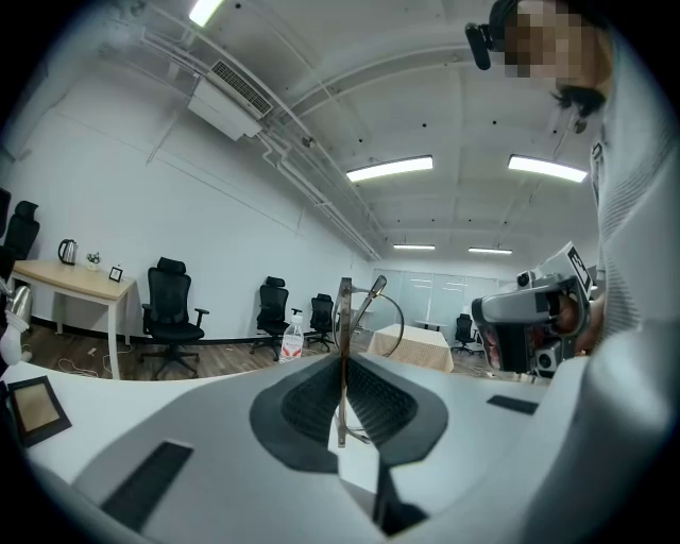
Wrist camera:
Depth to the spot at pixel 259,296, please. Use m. ~2.59 m
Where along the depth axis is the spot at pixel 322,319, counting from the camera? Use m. ~3.47 m
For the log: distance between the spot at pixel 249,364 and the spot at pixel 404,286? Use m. ~5.16 m
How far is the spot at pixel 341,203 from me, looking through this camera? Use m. ~4.03 m
